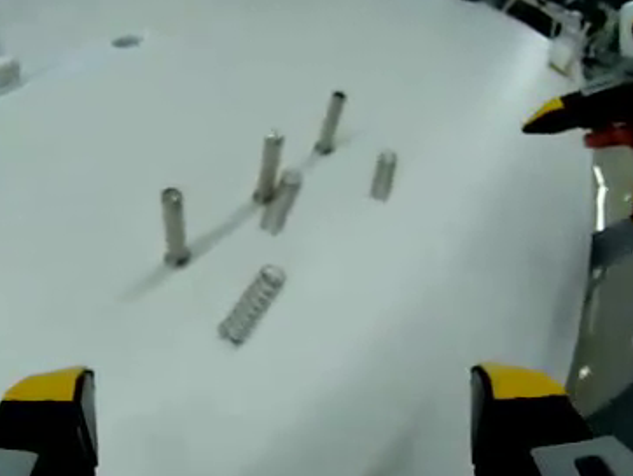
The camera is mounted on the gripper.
* **Distance (the spring at x=252, y=301, the pins at x=271, y=163):** 0.09 metres
* **real distance the surface at x=198, y=84 to the surface at x=478, y=378:** 0.36 metres
* **range the surface at x=126, y=310 to the surface at x=333, y=209:** 0.16 metres
